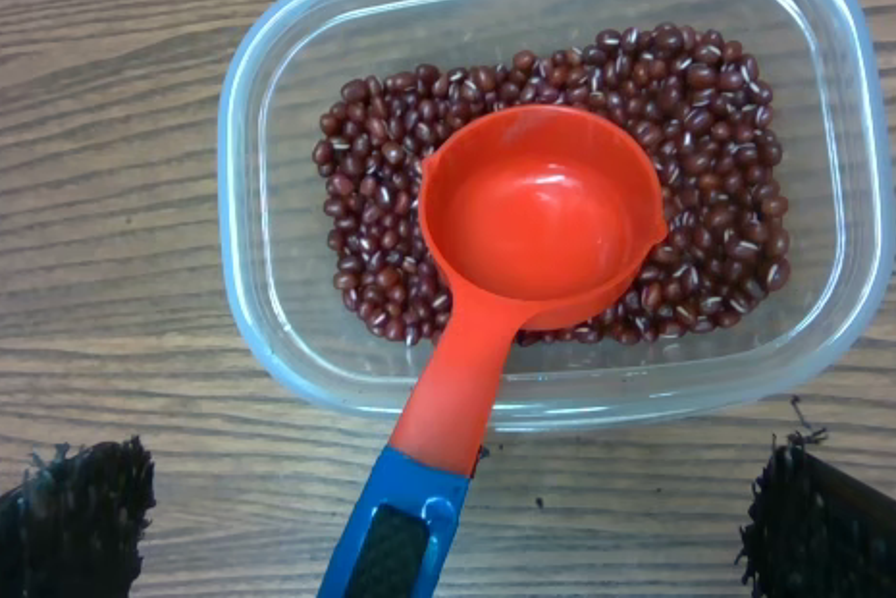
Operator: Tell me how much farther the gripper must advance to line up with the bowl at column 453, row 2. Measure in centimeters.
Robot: about 10.4cm
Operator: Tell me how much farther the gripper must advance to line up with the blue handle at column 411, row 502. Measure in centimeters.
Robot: about 2.6cm
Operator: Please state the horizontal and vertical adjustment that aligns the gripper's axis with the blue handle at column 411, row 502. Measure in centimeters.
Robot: left by 1.0cm / down by 3.3cm
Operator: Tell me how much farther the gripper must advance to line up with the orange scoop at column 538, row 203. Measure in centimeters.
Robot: about 10.1cm
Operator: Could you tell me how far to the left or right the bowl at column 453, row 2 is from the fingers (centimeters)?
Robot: left by 0.2cm
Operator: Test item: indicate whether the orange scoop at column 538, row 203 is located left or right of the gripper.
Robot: right
